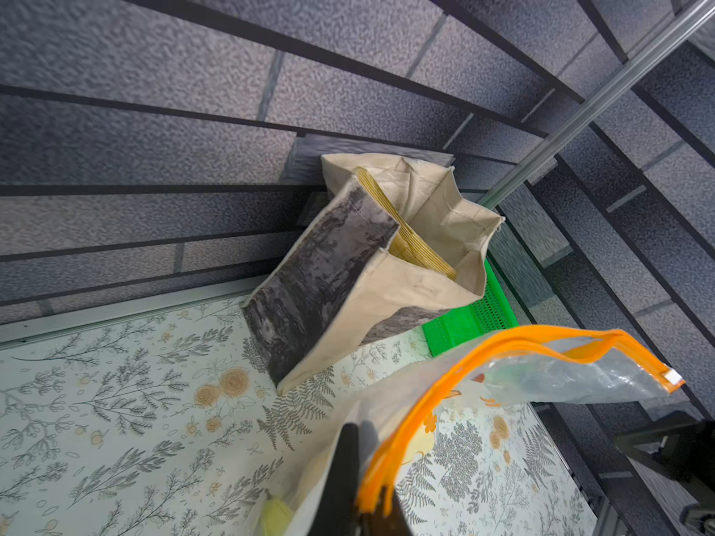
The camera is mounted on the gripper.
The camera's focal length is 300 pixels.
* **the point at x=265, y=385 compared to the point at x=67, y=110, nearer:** point at x=67, y=110
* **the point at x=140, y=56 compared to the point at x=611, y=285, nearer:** point at x=140, y=56
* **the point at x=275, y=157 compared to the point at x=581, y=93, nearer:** point at x=275, y=157
